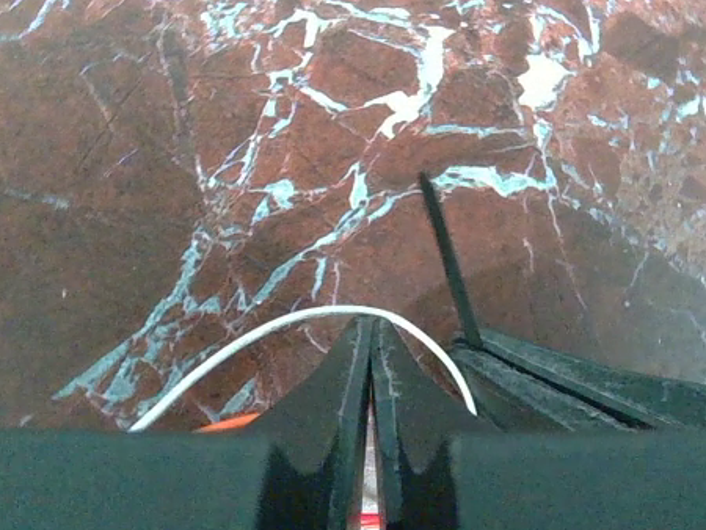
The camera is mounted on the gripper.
Input: Depth to point (87, 14), please. Measure in millimetres. Answer in JSON.
Output: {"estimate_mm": 165}
Input: What's the depth to point (562, 386) (millimetres)? Answer in JSON.
Output: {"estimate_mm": 148}
Input: Measure how far point (452, 342) and point (87, 14) are from each other. Measure in millimetres. Answer in JSON.
Output: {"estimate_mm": 133}
Input: depth from camera for point (254, 344)
Measure in millimetres. Answer in JSON.
Output: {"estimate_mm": 170}
Input: Find the depth of point (532, 151). Measure in millimetres. Answer in JSON.
Output: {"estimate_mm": 197}
Input: Camera distance of point (350, 279) (millimetres)? Answer in JSON.
Output: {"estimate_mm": 178}
Input: What's the range from the camera to point (452, 342) (millimetres)? Answer in JSON.
Output: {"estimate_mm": 168}
